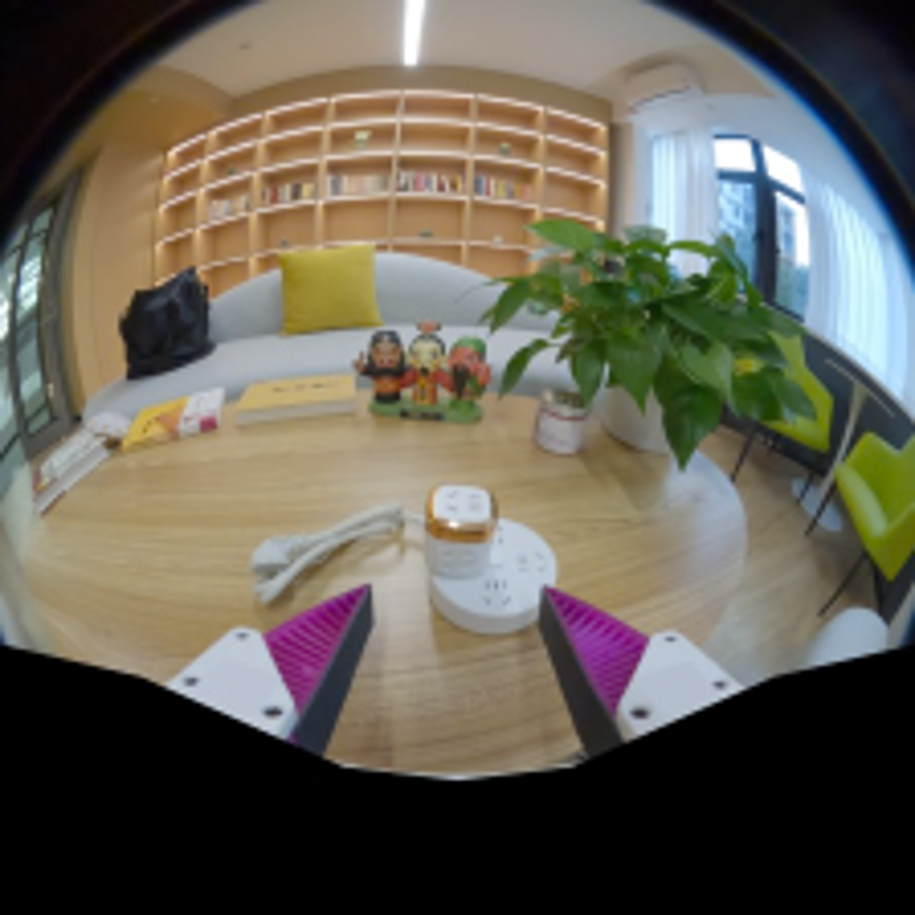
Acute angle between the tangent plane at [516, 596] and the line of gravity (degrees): 87
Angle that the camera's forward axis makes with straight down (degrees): 58
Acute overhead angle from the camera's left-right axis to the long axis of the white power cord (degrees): 48
